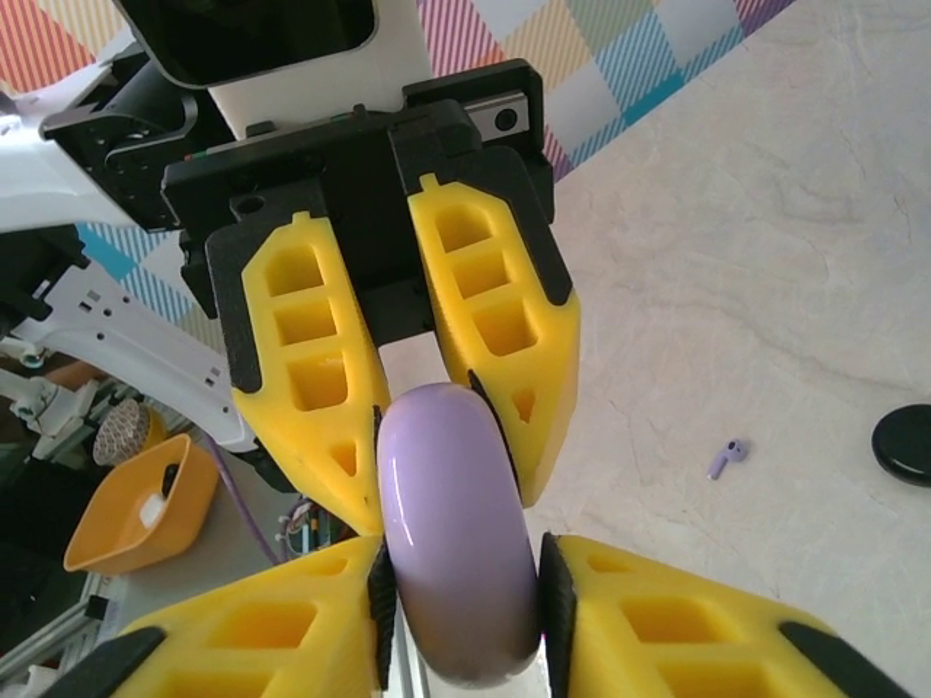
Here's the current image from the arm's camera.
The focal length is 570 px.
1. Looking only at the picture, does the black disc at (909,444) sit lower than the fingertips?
No.
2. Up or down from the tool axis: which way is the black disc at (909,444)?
Go down.
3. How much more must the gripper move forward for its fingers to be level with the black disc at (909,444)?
Around 20 cm to go.
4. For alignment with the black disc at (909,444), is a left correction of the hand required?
No
